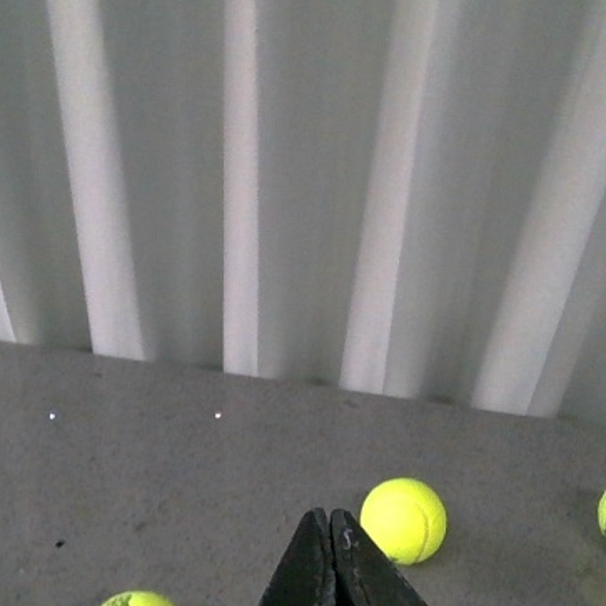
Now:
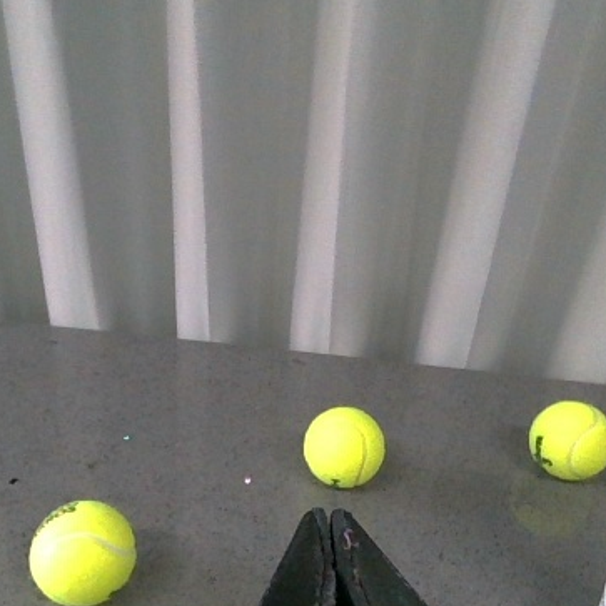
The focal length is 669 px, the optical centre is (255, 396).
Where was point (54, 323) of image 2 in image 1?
[97, 351]
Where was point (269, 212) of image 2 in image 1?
[326, 250]
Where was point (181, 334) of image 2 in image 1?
[228, 368]
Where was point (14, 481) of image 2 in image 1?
[60, 544]
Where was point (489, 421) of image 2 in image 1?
[552, 481]
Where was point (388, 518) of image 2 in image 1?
[447, 599]
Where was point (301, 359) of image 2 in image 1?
[353, 401]
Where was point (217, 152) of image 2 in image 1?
[275, 190]
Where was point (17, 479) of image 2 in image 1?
[64, 542]
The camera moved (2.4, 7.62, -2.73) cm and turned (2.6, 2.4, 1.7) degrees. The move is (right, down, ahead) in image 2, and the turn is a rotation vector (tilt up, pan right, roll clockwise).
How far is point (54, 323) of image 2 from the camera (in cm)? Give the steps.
Same point in image 1: (97, 351)
Lens distortion: small
Without the rotation = (97, 351) rotated by (-2.6, -2.4, -1.7) degrees = (67, 386)
Disparity in y = 386 - 323 = 63 px
Pixels from centre = 386 - 396 = -10 px
Depth = (focal length * move down - pixels from centre * move ahead) / disparity = (669 * 7.62 - (-10) * (-2.73)) / 63 = (5097.78 - 27.3) / 63 = 5070.48 / 63 = 80.5 cm
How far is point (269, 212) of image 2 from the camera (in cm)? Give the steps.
Same point in image 1: (326, 250)
Lens distortion: small
Without the rotation = (326, 250) rotated by (-2.6, -2.4, -1.7) degrees = (293, 280)
Disparity in y = 280 - 212 = 68 px
Pixels from centre = 280 - 396 = -116 px
Depth = (focal length * move down - pixels from centre * move ahead) / disparity = (669 * 7.62 - (-116) * (-2.73)) / 68 = (5097.78 - 316.68) / 68 = 4781.1 / 68 = 70.3 cm
